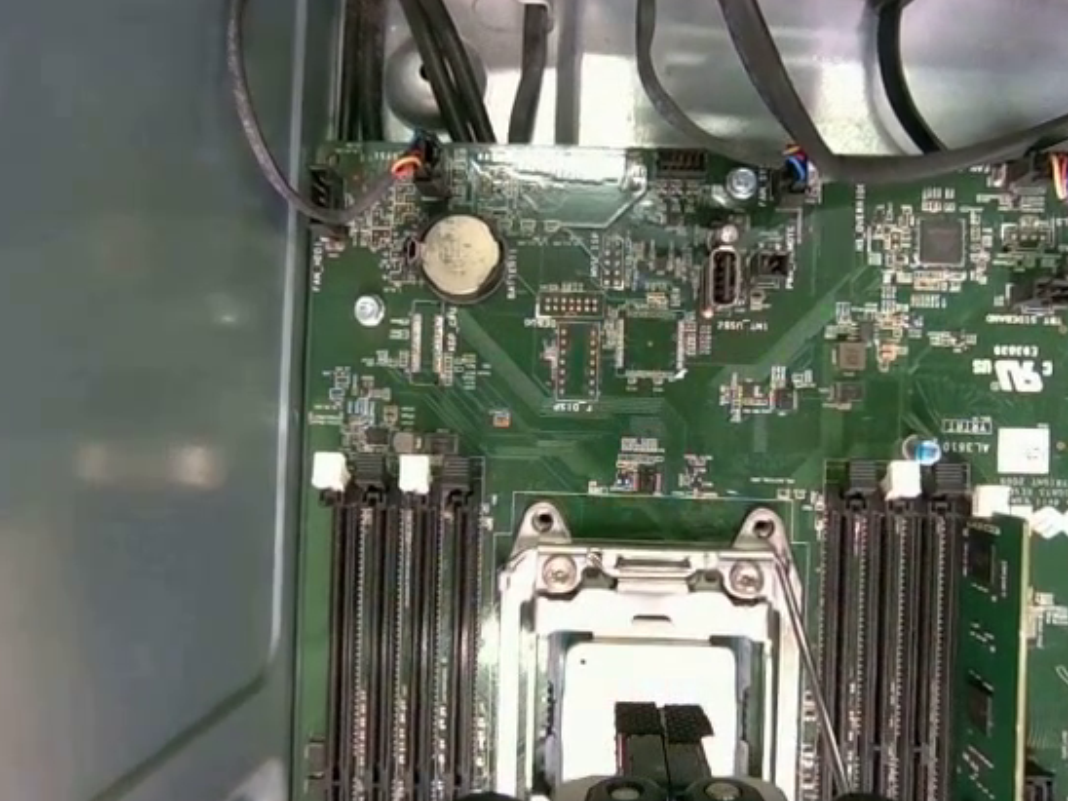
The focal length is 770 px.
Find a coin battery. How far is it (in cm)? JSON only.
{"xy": [460, 256], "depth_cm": 19.2}
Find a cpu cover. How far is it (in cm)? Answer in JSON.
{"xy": [529, 614], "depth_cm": 19.3}
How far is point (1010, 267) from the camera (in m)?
0.20
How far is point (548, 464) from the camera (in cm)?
19.7
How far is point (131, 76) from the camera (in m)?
0.13
